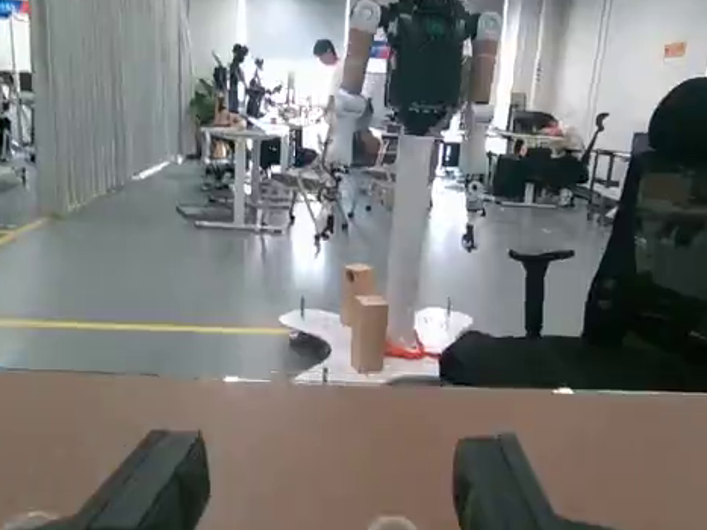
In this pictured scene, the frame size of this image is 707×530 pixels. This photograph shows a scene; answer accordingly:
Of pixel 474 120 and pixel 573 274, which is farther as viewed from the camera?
pixel 573 274

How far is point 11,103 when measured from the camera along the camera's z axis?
645.8 centimetres

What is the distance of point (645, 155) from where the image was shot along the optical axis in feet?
4.939

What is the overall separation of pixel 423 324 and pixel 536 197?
4.491 meters

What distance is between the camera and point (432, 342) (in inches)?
90.52

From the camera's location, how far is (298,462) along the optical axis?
1.477 feet

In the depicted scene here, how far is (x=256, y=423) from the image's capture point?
0.498 m

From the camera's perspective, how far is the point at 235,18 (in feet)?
21.641

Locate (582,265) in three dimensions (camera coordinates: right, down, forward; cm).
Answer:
(166.1, 0.6, 419.2)

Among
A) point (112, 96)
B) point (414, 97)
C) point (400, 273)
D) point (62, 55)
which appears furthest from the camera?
point (112, 96)

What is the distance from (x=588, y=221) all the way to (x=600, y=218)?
0.193 meters

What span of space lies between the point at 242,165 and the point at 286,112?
1.754 metres

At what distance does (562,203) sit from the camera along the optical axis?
6530 mm

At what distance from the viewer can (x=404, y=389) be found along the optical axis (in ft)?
1.874

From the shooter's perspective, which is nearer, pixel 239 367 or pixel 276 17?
pixel 239 367

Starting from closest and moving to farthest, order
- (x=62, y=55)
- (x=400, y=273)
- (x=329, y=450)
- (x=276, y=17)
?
1. (x=329, y=450)
2. (x=400, y=273)
3. (x=62, y=55)
4. (x=276, y=17)

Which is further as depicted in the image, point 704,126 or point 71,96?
point 71,96

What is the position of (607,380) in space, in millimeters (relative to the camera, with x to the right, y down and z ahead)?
(581, 265, 1317)

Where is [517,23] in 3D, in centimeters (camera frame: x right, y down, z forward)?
(185.7, -274.1, 653.2)

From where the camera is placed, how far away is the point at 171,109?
7.359 m

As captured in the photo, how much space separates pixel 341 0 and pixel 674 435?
21.761ft

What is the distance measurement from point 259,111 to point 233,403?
18.946 ft

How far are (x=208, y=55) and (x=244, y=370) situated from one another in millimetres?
5448
